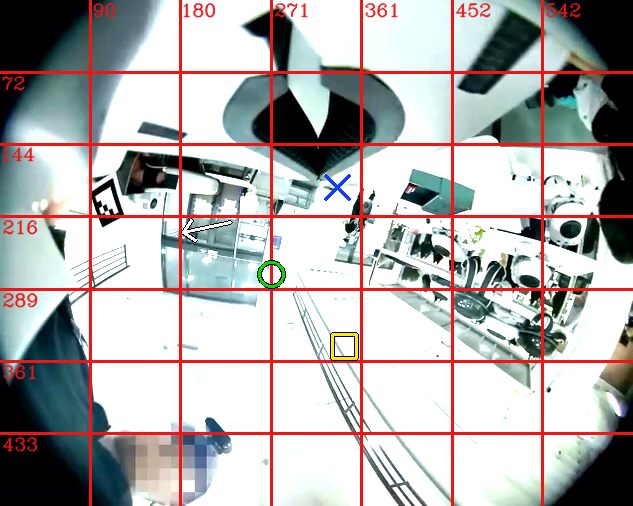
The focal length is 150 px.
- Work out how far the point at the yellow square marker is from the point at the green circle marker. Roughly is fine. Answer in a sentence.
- They're about 11 ft apart.
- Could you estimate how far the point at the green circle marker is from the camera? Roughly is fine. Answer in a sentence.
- The point at the green circle marker sits about 15 ft away.
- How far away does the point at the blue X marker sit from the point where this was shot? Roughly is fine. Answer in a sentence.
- It's roughly 13 ft from the lens.
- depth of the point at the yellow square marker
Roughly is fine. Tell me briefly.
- Estimated at 6 ft.
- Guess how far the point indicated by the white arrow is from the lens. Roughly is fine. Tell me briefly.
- Depth: 12 ft.
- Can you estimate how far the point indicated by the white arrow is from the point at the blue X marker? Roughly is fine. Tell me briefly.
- Somewhere around 16 ft.
